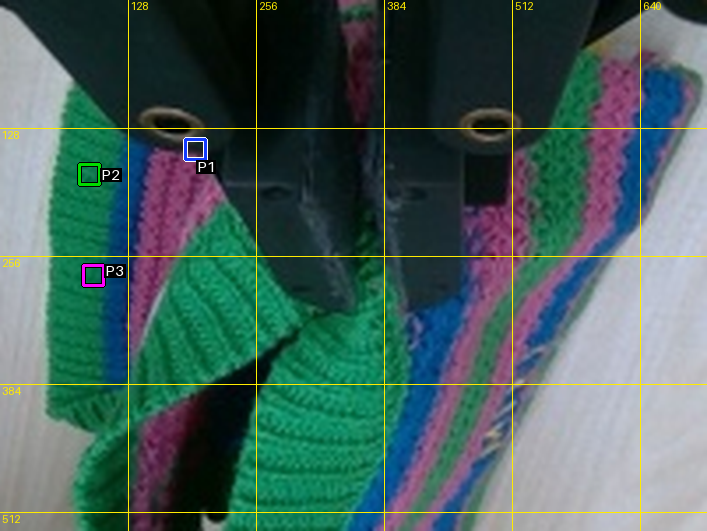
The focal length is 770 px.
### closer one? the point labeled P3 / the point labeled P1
the point labeled P1

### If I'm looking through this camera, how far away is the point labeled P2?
about 19.7 cm

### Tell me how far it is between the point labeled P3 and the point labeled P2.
about 2.7 cm

